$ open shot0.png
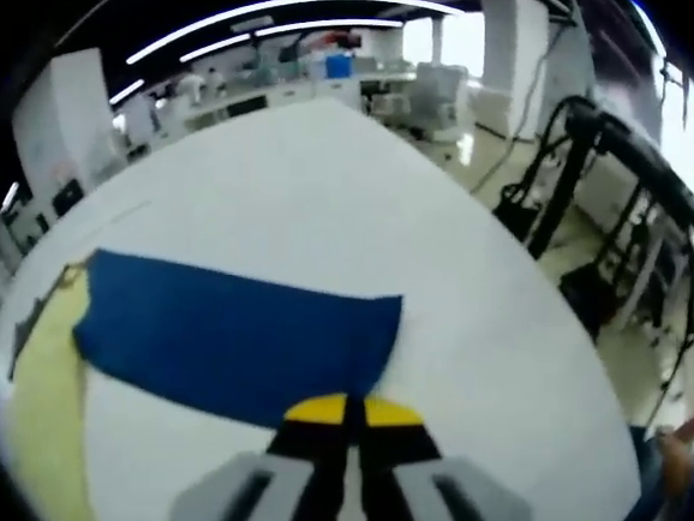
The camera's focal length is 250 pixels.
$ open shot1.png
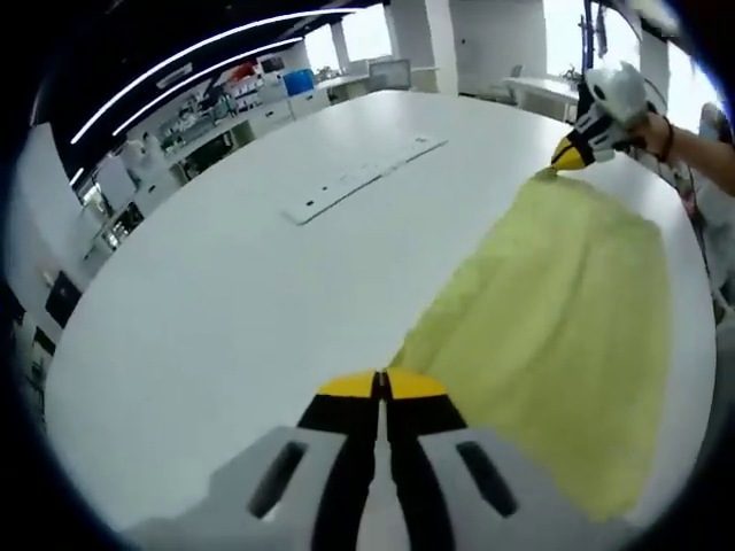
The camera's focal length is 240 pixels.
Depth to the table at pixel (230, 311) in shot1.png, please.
~7.9 inches.
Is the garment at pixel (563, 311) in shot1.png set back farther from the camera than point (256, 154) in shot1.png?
No.
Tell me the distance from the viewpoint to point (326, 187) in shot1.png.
~12.4 inches.
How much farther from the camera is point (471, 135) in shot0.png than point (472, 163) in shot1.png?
98.8 inches.
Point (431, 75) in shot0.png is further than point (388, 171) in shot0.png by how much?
~59.4 inches.
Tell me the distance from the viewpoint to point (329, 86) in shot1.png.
~74.1 inches.
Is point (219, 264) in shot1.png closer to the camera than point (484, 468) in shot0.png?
No.
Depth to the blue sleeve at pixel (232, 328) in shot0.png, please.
~5.9 inches.
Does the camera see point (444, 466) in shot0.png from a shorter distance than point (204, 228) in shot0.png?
Yes.
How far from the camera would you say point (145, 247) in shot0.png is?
~9.5 inches.
